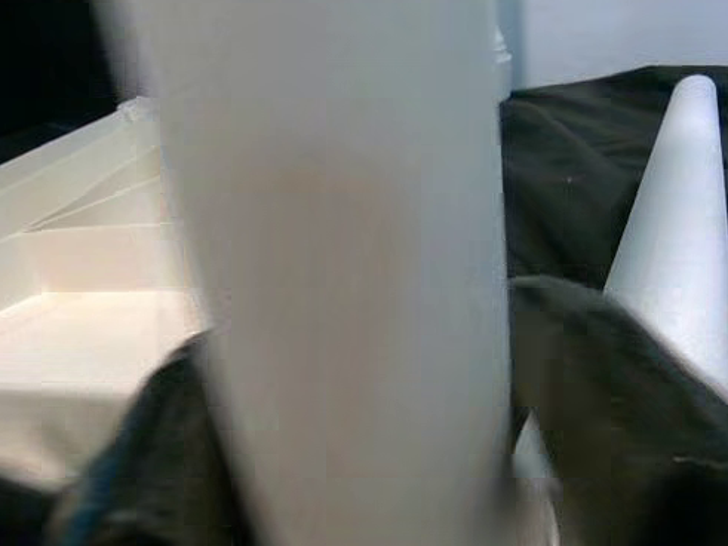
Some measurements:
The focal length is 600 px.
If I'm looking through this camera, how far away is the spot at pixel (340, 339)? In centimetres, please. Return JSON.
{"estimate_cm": 6.1}
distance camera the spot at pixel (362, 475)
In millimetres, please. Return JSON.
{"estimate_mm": 68}
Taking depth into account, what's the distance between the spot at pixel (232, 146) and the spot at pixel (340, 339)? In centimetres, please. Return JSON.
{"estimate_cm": 2.2}
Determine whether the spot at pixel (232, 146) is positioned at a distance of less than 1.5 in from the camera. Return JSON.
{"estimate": false}
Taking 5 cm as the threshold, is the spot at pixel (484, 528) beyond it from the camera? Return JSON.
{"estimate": true}
